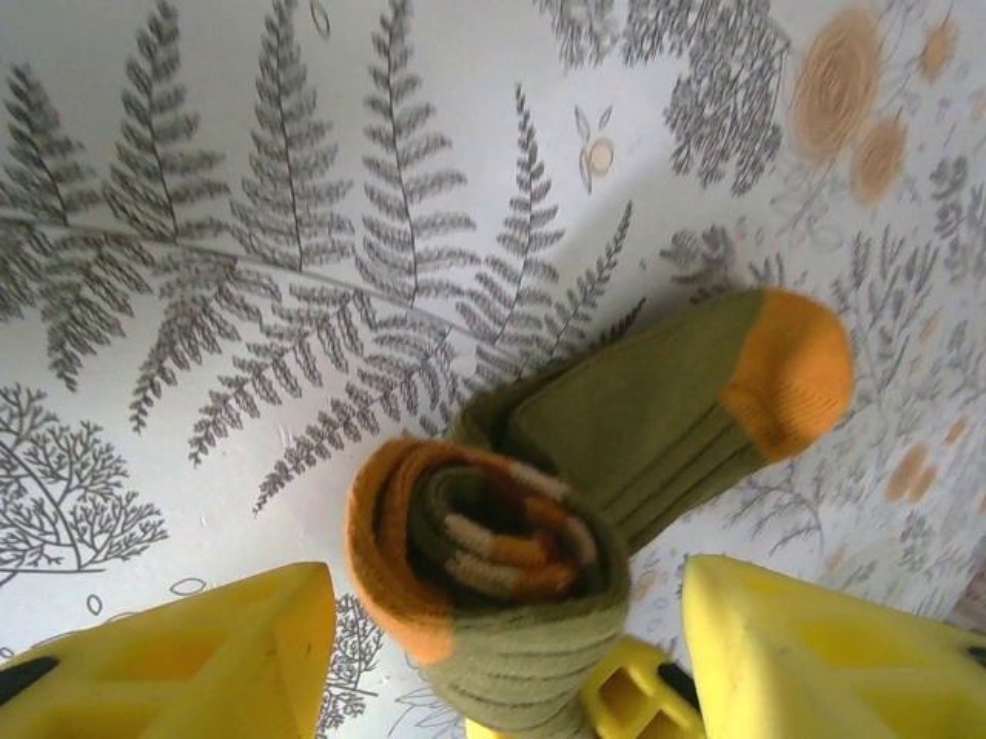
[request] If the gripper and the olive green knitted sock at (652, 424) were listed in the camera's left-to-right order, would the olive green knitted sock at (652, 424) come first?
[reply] No.
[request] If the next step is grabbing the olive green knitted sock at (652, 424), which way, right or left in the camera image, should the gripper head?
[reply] Right.
